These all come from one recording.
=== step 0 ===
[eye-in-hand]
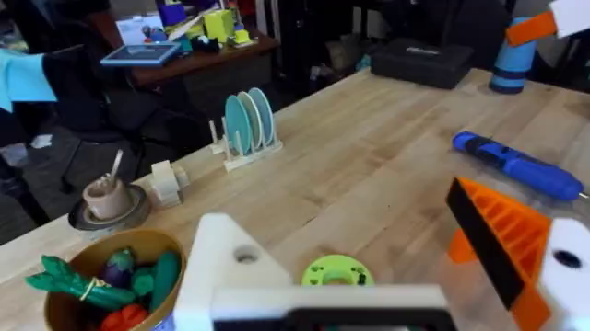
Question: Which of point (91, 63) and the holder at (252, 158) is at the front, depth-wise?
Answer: holder at (252, 158)

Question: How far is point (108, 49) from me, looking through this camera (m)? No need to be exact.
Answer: 1.8

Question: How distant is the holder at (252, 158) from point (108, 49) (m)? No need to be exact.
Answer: 1.6

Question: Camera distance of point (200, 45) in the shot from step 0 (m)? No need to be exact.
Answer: 1.5

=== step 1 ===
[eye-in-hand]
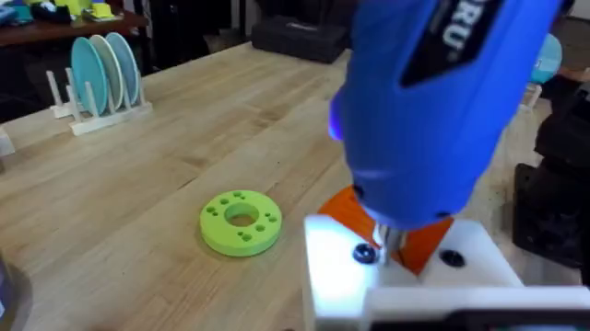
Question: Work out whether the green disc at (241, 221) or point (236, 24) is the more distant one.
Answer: point (236, 24)

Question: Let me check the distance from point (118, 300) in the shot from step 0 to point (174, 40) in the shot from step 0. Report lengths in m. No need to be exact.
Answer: 1.5

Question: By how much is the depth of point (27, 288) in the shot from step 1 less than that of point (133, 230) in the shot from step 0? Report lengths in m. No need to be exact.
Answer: 0.1

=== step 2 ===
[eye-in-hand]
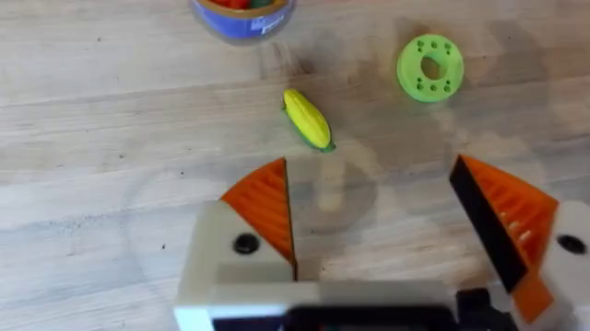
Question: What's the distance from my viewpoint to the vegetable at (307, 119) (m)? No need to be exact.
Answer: 0.4

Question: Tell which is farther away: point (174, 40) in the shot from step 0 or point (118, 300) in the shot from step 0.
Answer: point (174, 40) in the shot from step 0

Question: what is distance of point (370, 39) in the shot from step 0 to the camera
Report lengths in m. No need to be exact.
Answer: 2.8

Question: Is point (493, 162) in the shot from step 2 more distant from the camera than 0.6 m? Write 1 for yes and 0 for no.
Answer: 0

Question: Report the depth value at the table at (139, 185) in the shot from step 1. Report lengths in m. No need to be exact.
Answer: 0.4

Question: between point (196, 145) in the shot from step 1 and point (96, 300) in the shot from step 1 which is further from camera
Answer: point (196, 145) in the shot from step 1

